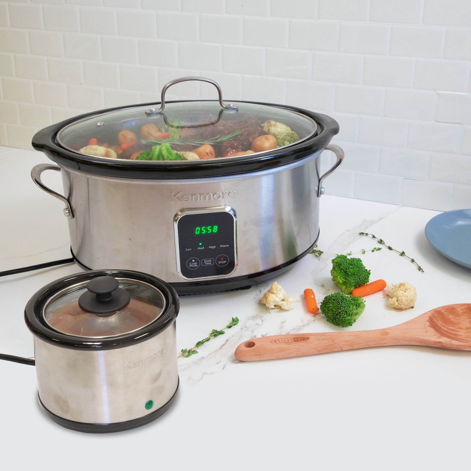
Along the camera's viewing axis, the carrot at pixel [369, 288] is 1.025 m out.
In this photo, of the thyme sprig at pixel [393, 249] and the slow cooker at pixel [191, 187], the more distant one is the thyme sprig.
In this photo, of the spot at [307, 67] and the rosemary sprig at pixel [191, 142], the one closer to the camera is the rosemary sprig at pixel [191, 142].
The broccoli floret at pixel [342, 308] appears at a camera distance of 0.944 m.
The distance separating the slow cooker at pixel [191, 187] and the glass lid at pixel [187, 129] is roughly 0.147 m.
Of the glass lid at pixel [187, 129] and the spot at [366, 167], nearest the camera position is the glass lid at pixel [187, 129].
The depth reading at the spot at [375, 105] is 1.290 m.
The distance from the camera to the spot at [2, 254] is 1.142 m.
